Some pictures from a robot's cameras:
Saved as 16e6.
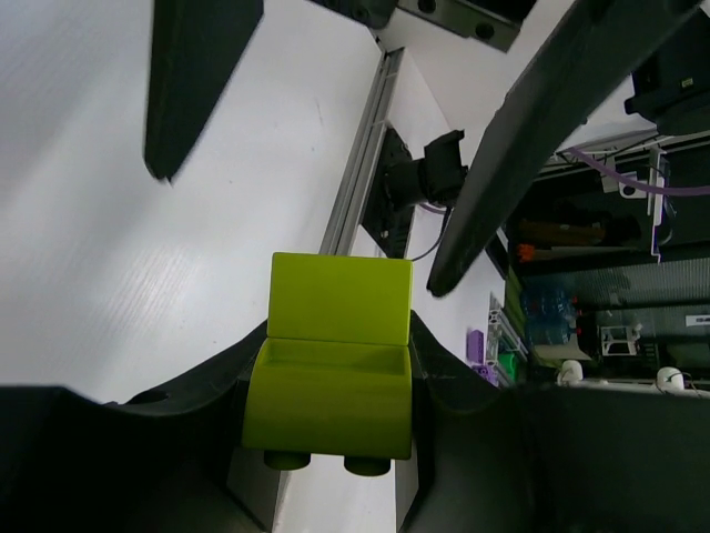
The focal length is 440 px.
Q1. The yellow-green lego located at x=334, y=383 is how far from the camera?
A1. 0.083m

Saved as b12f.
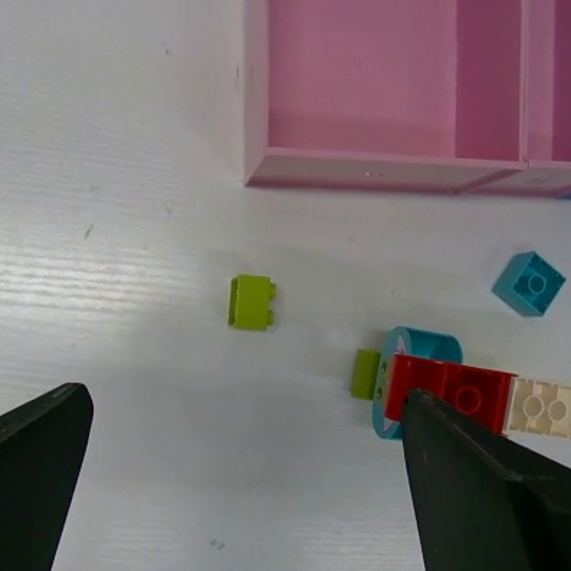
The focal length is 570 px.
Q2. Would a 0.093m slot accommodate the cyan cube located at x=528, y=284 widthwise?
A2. yes

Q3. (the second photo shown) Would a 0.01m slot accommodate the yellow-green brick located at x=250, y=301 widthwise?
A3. no

